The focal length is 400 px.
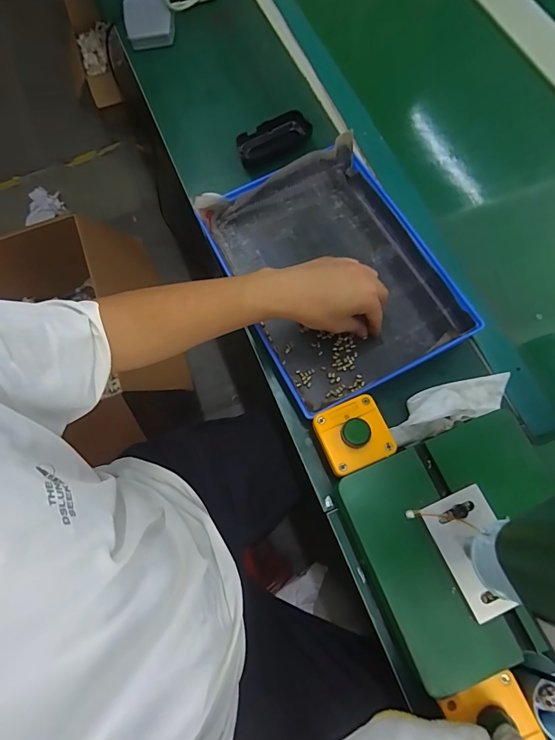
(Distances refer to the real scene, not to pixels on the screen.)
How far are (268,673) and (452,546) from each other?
1.159 feet

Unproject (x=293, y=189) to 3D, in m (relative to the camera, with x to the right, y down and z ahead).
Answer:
(0.024, -0.258, 0.578)

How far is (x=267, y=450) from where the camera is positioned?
61.3 cm

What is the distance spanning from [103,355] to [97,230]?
883 mm

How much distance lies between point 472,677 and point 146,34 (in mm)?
984

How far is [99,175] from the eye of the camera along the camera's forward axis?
1576 millimetres

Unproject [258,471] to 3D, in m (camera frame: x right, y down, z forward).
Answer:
(-0.028, 0.150, 0.600)

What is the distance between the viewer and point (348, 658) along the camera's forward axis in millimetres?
565

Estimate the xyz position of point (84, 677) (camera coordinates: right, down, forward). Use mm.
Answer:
(-113, 180, 237)

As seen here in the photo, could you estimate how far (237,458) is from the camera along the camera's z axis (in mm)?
619

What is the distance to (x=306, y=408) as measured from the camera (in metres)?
0.443

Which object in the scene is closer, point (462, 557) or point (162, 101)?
point (462, 557)

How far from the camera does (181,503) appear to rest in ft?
1.757

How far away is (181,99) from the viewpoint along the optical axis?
71.8 centimetres

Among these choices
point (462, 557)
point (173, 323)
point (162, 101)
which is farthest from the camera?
point (162, 101)

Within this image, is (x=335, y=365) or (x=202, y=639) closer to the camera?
(x=202, y=639)

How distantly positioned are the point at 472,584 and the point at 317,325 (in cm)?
27.9

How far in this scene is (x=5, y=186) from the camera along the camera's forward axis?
1597 mm

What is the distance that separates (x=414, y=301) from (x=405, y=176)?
21.2 centimetres

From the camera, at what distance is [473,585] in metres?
0.351

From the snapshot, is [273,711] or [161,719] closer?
[161,719]

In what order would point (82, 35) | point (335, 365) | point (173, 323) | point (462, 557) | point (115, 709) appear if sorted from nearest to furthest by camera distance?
point (115, 709)
point (462, 557)
point (173, 323)
point (335, 365)
point (82, 35)

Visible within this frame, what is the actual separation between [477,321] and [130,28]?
0.767m
